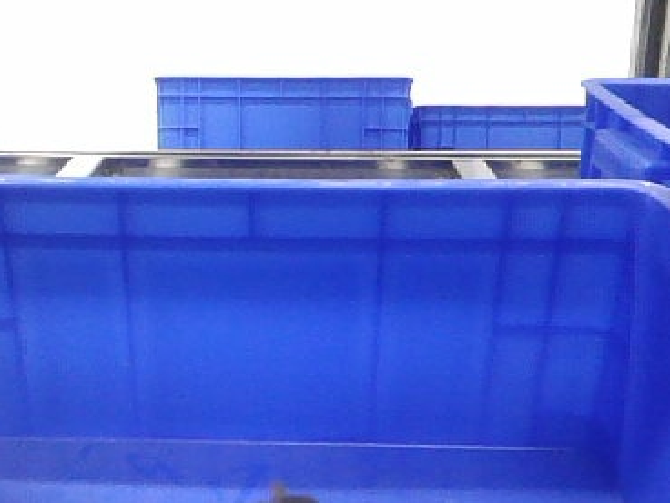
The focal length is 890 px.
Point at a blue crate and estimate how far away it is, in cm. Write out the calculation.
Pixel: (206, 112)
Endpoints: (159, 112), (410, 112)
Span in the image = 410 - 159 = 251 px
Physical span: about 42.4 cm
Depth = focal length * physical span / span in the image = 890 * 42.4 / 251 = 150.3 cm
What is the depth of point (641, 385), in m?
0.463
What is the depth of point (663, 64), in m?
1.813
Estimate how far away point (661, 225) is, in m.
0.446
